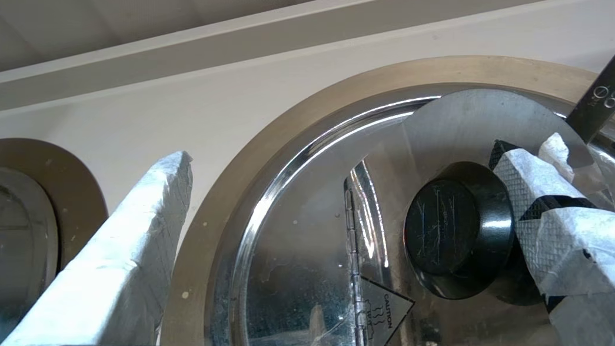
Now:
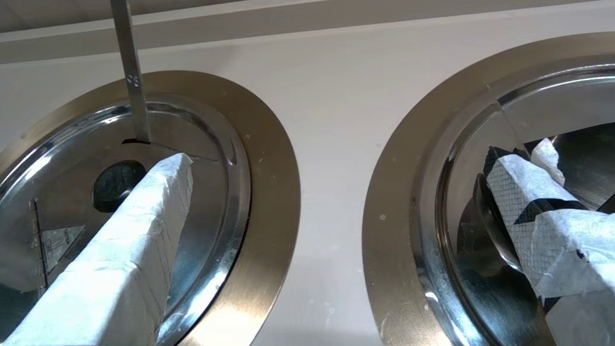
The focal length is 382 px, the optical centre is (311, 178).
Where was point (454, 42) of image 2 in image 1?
[279, 78]
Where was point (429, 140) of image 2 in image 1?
[240, 196]
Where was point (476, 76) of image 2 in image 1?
[294, 115]
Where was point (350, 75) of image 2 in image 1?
[175, 126]
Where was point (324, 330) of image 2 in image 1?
out of view
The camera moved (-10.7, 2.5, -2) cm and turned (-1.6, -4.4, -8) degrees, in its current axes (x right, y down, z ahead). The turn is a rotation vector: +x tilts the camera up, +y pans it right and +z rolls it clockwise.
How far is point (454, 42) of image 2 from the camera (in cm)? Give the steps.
Match in image 1: (279, 78)
Lens distortion: small
With the camera's turn undone = (279, 78) rotated by (1.6, 4.4, 8) degrees = (323, 65)
Parallax in x = 323 - 454 = -131 px
Pixels from centre = 323 - 311 = 12 px
Depth = (focal length × move right - pixels from centre × move ahead) / parallax = (382 × (-10.7) - 12 × (-2)) / (-131) = (-4087.4 - (-24)) / (-131) = -4063.4 / (-131) = 31.0 cm
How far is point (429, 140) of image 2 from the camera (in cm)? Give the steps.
Match in image 1: (240, 196)
Lens distortion: small
With the camera's turn undone = (240, 196) rotated by (1.6, 4.4, 8) degrees = (269, 177)
Parallax in x = 269 - 429 = -160 px
Pixels from centre = 269 - 311 = -42 px
Depth = (focal length × move right - pixels from centre × move ahead) / parallax = (382 × (-10.7) - (-42) × (-2)) / (-160) = (-4087.4 - 84) / (-160) = -4171.4 / (-160) = 26.1 cm
